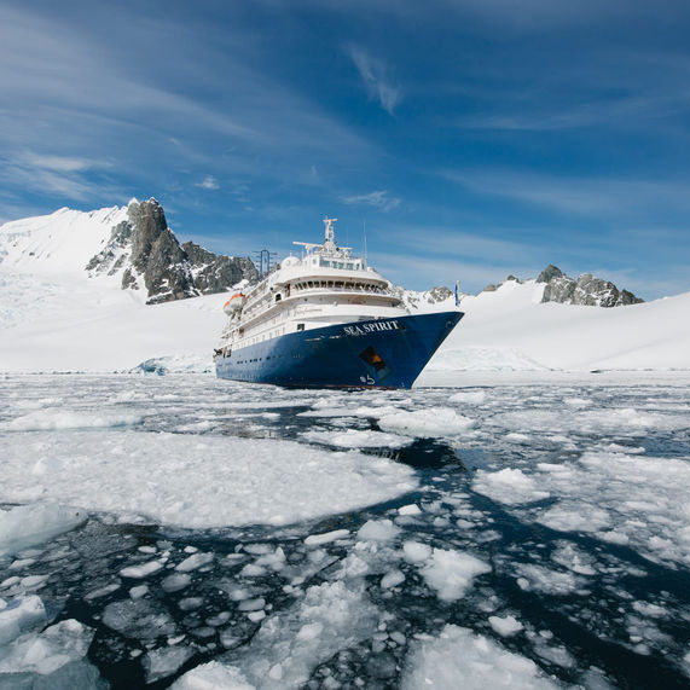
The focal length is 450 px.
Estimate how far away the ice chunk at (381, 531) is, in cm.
402.0
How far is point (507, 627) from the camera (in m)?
2.590
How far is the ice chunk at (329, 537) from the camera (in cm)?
393.4
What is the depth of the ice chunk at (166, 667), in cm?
229.3
